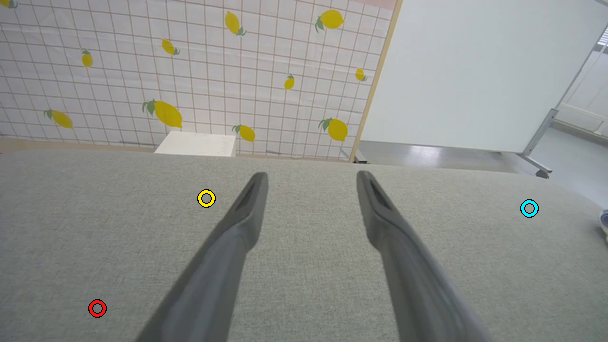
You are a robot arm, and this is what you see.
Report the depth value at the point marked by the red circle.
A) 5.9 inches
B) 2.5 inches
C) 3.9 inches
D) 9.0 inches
A
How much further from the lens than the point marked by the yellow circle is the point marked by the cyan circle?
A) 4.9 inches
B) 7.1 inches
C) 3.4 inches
C
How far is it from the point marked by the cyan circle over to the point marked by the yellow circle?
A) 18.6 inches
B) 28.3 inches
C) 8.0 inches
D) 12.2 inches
A
